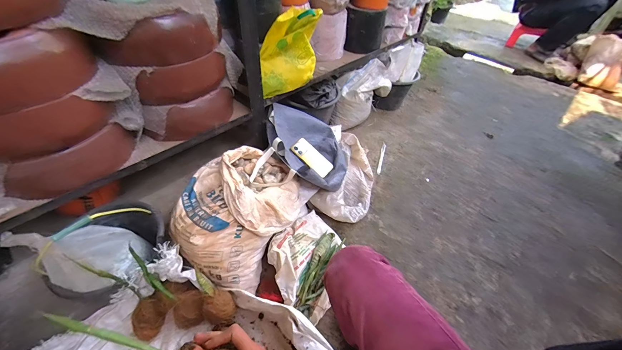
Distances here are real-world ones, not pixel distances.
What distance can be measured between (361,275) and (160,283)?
566 mm

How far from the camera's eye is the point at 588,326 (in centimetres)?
80.0

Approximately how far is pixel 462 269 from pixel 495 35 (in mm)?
2060

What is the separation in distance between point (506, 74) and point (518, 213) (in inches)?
50.26

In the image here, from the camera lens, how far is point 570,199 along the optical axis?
1095mm

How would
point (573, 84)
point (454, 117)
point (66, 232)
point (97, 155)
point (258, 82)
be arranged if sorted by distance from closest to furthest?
point (66, 232) < point (97, 155) < point (258, 82) < point (454, 117) < point (573, 84)

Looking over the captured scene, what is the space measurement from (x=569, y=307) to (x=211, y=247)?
3.634 feet

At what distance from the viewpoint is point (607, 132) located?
4.497 feet

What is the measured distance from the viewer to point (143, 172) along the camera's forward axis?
1088mm

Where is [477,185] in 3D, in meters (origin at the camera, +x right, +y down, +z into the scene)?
(0.713, 0.045, 1.159)

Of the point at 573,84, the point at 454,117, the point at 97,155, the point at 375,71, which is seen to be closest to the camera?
the point at 97,155

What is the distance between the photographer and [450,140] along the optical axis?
53.23 inches

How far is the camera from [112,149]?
0.74m

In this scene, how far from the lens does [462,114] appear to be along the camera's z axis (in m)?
1.48

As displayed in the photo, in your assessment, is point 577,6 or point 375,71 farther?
point 577,6

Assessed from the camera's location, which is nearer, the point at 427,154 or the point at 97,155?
the point at 97,155

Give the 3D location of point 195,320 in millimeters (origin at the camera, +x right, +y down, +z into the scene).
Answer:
(-316, 396, 738)

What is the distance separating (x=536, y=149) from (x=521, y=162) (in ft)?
0.40

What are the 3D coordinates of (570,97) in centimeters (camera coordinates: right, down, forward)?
(153.6, -45.6, 159.5)

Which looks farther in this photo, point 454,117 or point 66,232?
point 454,117

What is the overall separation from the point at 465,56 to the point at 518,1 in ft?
1.48

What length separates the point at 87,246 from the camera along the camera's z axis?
0.66 m

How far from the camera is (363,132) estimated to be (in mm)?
1402
